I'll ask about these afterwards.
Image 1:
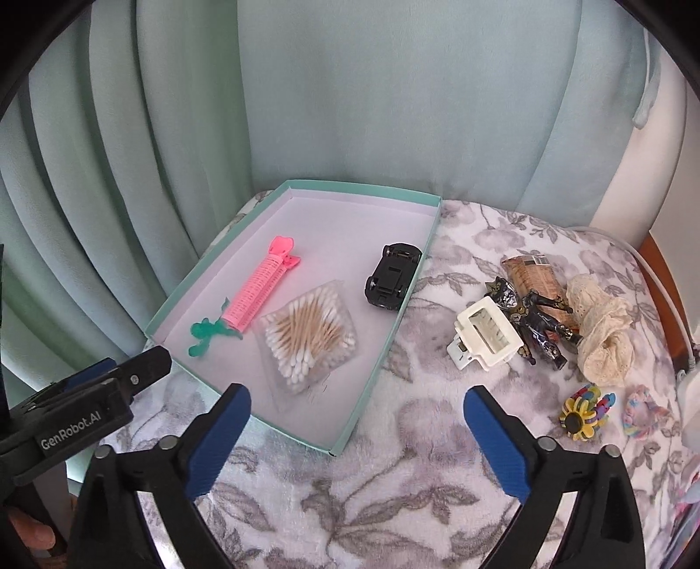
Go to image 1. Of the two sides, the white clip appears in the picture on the right.
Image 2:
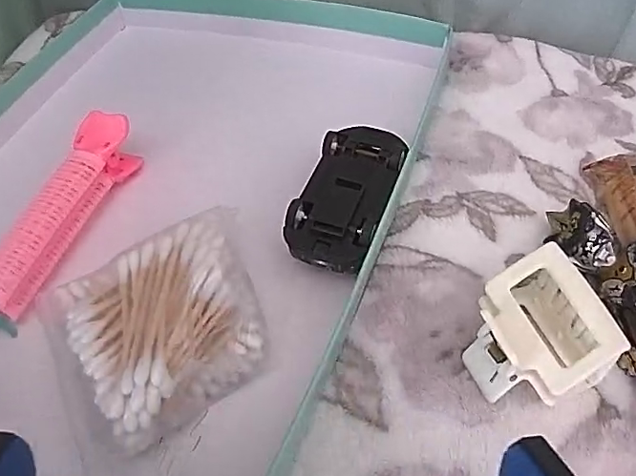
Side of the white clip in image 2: right.
